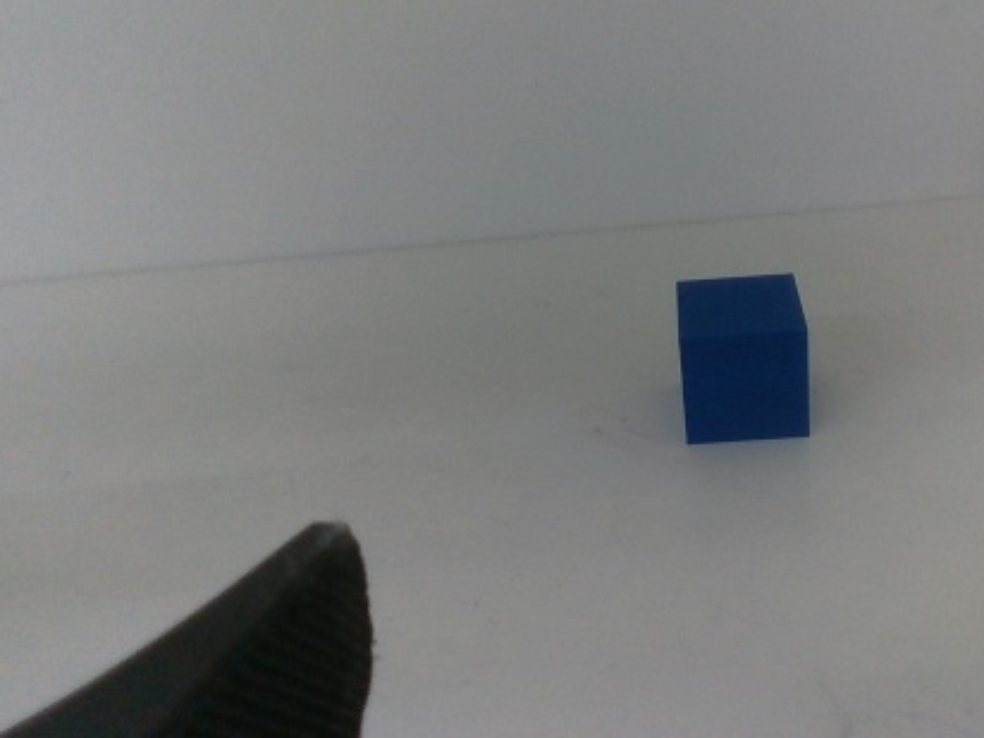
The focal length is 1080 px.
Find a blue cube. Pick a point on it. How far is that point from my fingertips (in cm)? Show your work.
Where the fingertips would meet: pixel (698, 593), depth ≈ 11.9 cm
Blue cube: pixel (741, 311), depth ≈ 44.4 cm
Forward = object depth - fingertip depth = 44.4 - 11.9 = 32.5 cm
Right of the fingertips ≈ 3.6 cm
Down from the fingertips ≈ -2.9 cm
Total distance = √(forward² + right² + down²) = √(32.5² + 3.6² + (-2.9)²) = 32.8 cm
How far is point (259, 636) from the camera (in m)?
0.090
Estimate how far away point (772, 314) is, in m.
0.440
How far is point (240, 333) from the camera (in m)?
0.577
